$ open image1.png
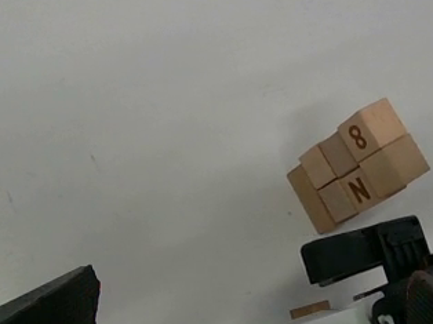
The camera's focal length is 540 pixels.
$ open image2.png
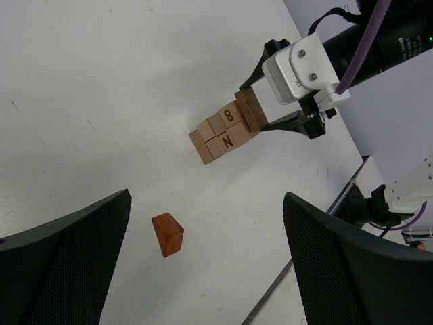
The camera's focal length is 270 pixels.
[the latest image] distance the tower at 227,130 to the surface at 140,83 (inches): 6.4
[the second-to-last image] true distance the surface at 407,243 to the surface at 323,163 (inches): 4.7
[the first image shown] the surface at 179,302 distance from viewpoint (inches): 15.5
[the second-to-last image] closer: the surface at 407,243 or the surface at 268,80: surface at 407,243
